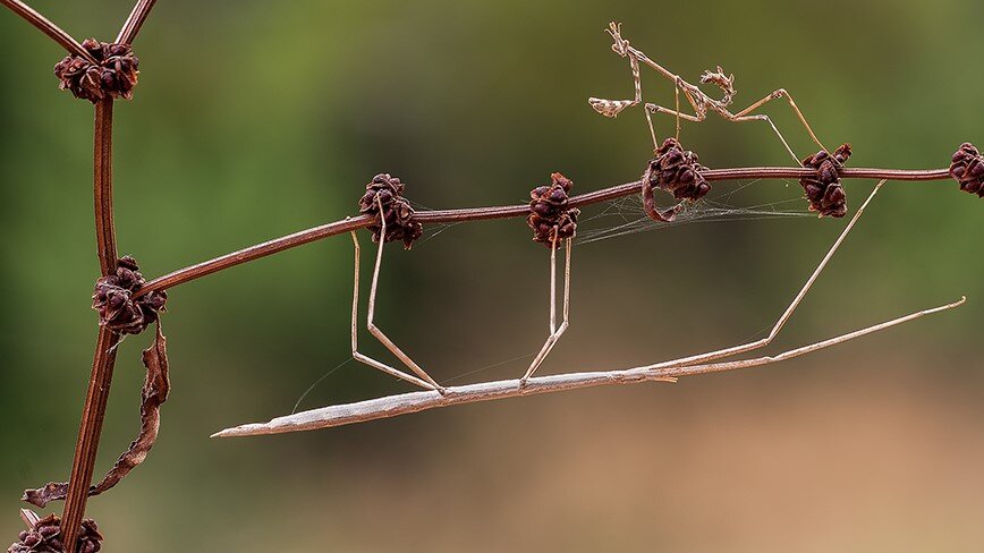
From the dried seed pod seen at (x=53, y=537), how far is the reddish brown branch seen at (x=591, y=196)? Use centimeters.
Roughly 6.8 centimeters in a straight line.
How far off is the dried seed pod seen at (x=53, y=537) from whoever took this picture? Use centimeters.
Estimated at 16.0 centimeters.
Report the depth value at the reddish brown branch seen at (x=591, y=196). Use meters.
I'd estimate 0.164 meters.
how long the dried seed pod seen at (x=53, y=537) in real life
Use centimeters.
Around 1.0 centimeters, longest side.
